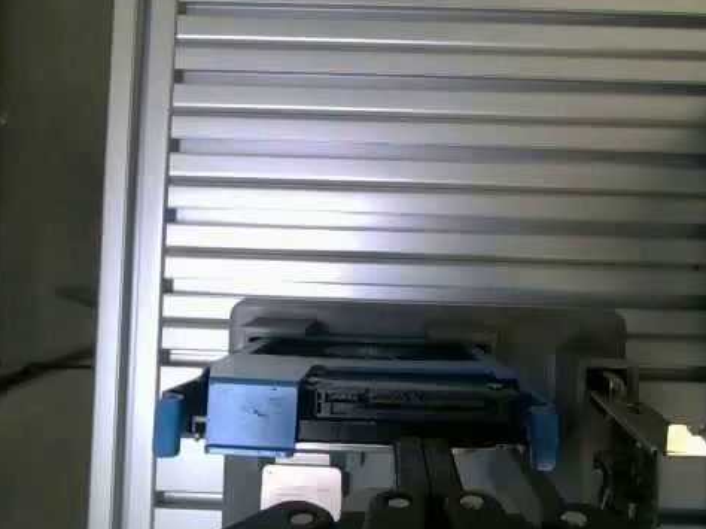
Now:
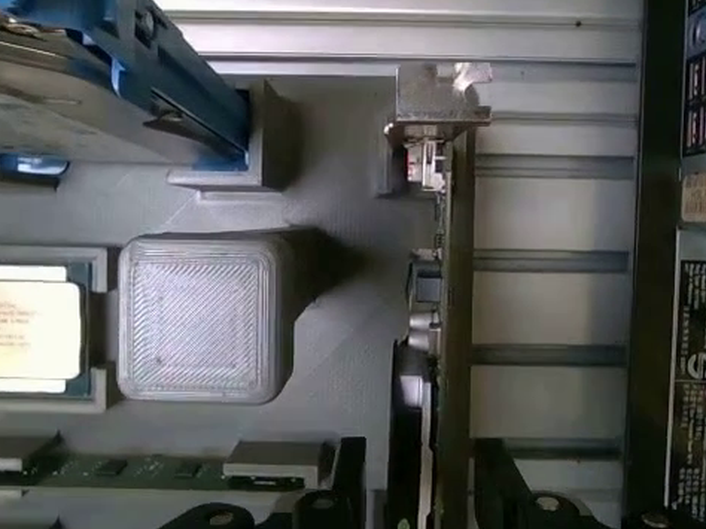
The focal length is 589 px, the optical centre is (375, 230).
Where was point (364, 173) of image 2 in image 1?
[543, 381]
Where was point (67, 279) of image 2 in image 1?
[331, 463]
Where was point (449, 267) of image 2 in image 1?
[650, 496]
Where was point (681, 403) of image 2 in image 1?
out of view
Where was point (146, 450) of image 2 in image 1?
out of view
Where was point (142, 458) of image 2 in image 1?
out of view
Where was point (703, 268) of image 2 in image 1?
out of view
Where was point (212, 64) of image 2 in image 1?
[427, 294]
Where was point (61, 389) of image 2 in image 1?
out of view
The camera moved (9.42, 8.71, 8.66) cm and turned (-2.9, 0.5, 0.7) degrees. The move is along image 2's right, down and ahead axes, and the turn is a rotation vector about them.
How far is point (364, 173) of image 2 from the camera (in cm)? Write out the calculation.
Match in image 1: (543, 381)
Lens distortion: small
Without the rotation = (543, 381) rotated by (2.9, -0.5, -0.7) degrees = (537, 347)
Shift in y = 347 - 173 = 174 px
Pixels from centre = 347 - 230 = 117 px
Depth = (focal length * move down - pixels from centre * move ahead) / shift = (589 * 8.71 - 117 * 8.66) / 174 = (5130.19 - 1013.22) / 174 = 4116.97 / 174 = 23.7 cm
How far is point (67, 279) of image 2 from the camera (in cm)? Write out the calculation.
Match in image 1: (331, 463)
Lens distortion: small
Without the rotation = (331, 463) rotated by (2.9, -0.5, -0.7) degrees = (329, 430)
Shift in x = 329 - 67 = 262 px
Pixels from centre = 329 - 375 = -46 px
Depth = (focal length * move right - pixels from centre * move ahead) / shift = (589 * 9.42 - (-46) * 8.66) / 262 = (5548.38 - (-398.36)) / 262 = 5946.74 / 262 = 22.7 cm
